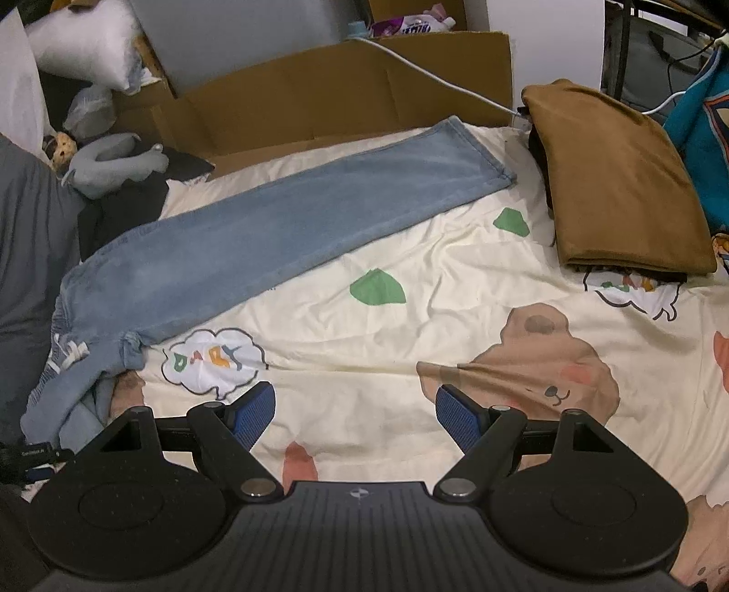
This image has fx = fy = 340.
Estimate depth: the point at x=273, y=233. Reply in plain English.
About 534 millimetres from the camera.
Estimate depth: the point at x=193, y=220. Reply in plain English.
About 600 millimetres from the camera.
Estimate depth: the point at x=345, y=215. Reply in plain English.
About 515 millimetres from the camera.
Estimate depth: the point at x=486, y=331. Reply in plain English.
About 358 millimetres from the camera.
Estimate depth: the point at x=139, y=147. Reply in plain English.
About 746 millimetres from the camera.
